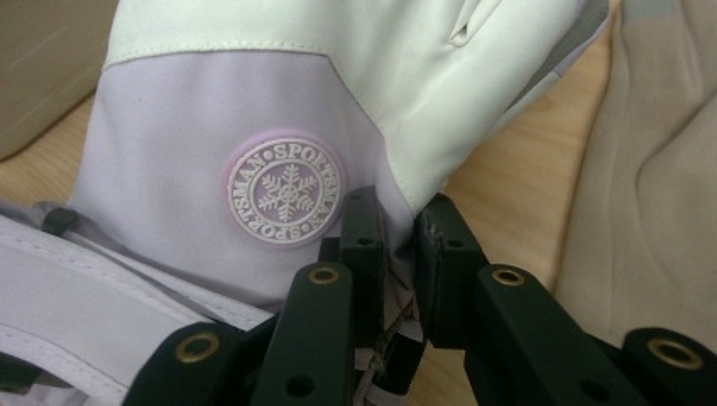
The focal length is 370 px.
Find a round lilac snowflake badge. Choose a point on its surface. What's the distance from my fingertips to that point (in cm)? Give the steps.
Where the fingertips would meet: pixel (387, 224), depth ~ 11.2 cm
Round lilac snowflake badge: pixel (286, 193), depth ~ 9.4 cm
Forward = object depth - fingertip depth = 9.4 - 11.2 = -1.8 cm
Right of the fingertips ~ -2.7 cm
Down from the fingertips ~ -0.9 cm
Straight-line distance = sqrt(forward**2 + right**2 + down**2) = sqrt((-1.8)**2 + (-2.7)**2 + (-0.9)**2) = 3.4 cm
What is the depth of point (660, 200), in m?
0.151
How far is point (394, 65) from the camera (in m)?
0.088
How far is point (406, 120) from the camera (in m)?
0.091
